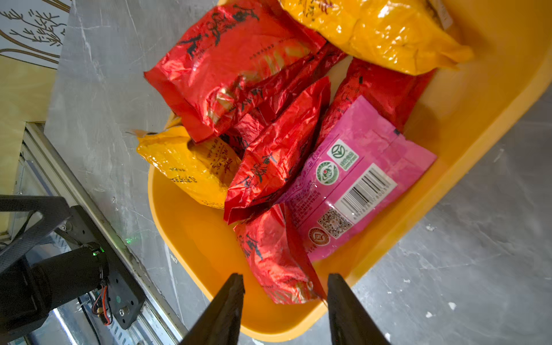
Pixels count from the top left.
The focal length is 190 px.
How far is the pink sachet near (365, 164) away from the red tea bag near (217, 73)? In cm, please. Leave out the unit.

9.8

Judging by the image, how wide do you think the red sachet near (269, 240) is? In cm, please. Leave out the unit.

3.4

